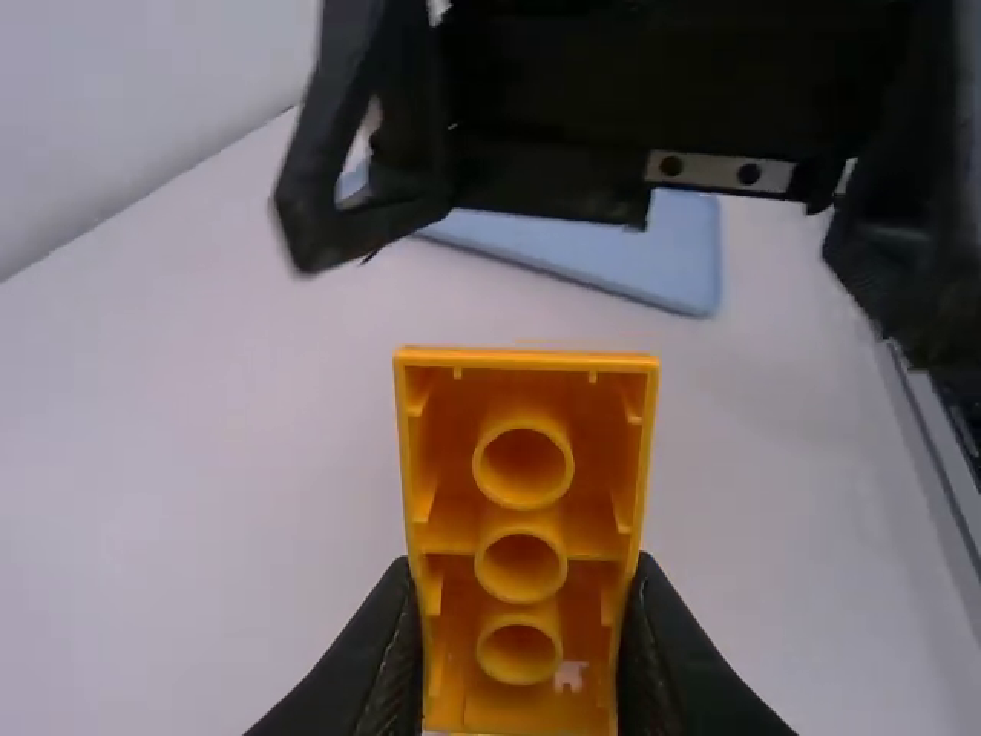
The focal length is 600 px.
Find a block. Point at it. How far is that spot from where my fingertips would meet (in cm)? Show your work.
Where the fingertips would meet: at (506, 591), depth ≈ 9.5 cm
Block: at (524, 528), depth ≈ 8.0 cm
Forward = object depth - fingertip depth = 8.0 - 9.5 = -1.5 cm
Right of the fingertips ≈ 0.2 cm
Down from the fingertips ≈ -1.4 cm
Distance = sqrt(forward^2 + right^2 + down^2) = sqrt((-1.5)^2 + 0.2^2 + (-1.4)^2) = 2.1 cm
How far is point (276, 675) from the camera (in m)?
0.26
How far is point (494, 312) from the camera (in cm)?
48.6
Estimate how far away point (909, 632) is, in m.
0.34
